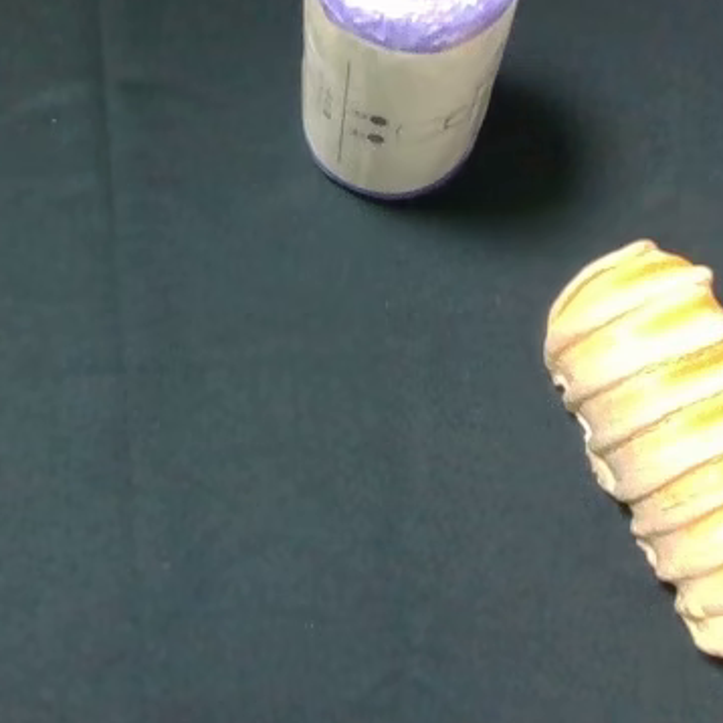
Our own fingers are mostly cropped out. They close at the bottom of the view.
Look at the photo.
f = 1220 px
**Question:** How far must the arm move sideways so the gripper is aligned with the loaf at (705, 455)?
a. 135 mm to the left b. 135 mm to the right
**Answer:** b. 135 mm to the right

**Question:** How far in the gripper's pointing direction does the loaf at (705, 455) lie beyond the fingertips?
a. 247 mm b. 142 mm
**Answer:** a. 247 mm

